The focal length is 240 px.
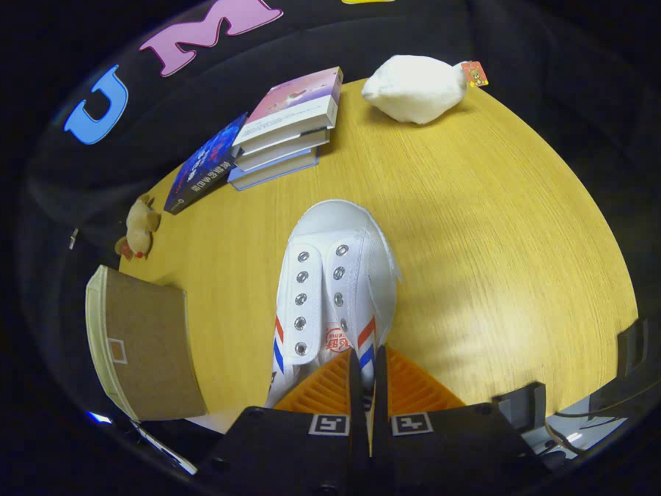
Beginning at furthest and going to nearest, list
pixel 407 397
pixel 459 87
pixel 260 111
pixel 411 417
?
pixel 260 111, pixel 459 87, pixel 407 397, pixel 411 417

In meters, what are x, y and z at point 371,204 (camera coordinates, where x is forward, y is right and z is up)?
(0.296, 0.050, 0.063)

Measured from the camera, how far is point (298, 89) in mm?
356

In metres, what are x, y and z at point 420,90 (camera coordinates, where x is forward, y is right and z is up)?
(0.247, 0.109, 0.252)

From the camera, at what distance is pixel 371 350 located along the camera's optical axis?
0.13 metres

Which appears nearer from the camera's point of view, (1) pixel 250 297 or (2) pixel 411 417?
(2) pixel 411 417

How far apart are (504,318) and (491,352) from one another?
41 millimetres

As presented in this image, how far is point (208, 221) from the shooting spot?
0.43 meters

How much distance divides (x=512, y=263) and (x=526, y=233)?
0.147 feet

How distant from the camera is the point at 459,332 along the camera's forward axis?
0.19m

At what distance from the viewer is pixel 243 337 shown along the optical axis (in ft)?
0.97

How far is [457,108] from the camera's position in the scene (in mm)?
311

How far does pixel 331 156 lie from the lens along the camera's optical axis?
1.200 feet

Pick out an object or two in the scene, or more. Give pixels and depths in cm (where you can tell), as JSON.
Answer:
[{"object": "white plush toy", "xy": [415, 89], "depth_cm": 24.7}, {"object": "wooden table", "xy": [482, 238], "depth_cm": 21.9}, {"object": "small tan plush", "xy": [140, 227]}, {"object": "white canvas shoe", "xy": [335, 282]}, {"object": "brown cardboard storage box", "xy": [144, 348]}, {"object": "dark book", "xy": [203, 165], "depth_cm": 41.5}]

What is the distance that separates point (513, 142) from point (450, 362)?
0.35m

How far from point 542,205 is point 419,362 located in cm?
25.0

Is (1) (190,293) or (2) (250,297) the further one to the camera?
(1) (190,293)

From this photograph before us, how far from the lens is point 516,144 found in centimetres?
24.0
